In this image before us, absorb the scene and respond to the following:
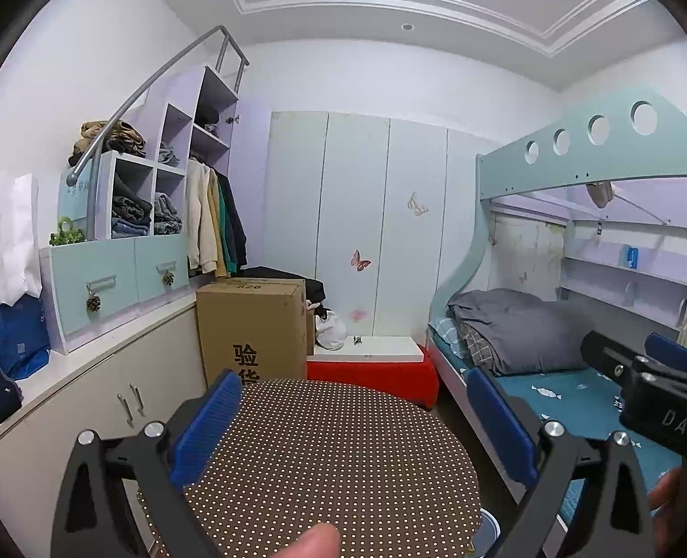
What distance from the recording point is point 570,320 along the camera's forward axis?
3.911 feet

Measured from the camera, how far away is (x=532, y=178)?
3.489 ft

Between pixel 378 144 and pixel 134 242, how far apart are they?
150.2 centimetres

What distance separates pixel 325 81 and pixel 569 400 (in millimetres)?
2368

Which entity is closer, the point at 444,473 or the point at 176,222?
the point at 444,473

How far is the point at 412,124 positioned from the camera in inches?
64.46

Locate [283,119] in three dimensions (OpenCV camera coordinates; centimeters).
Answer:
(-40.4, -107.4, 162.2)

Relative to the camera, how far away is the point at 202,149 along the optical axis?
4.730 ft

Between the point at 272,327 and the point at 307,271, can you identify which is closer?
the point at 272,327

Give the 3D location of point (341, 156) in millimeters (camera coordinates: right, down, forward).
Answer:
(-14, -786, 1675)

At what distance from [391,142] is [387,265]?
2.685ft

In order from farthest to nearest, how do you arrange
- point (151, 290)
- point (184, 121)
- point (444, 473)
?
point (184, 121)
point (151, 290)
point (444, 473)

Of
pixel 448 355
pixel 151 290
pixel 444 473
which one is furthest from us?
pixel 448 355

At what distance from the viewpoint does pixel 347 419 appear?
1.714 feet

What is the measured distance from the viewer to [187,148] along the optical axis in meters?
1.085

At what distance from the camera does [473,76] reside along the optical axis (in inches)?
61.59

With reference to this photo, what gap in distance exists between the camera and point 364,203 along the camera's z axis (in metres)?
1.726

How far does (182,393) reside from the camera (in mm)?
936

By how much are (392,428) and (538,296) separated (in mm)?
1954

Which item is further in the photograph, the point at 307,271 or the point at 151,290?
the point at 307,271

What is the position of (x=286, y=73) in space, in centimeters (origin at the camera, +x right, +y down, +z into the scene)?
(-41.5, -146.9, 156.2)

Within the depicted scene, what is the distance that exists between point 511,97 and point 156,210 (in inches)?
98.46

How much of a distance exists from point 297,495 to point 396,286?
5.167 ft
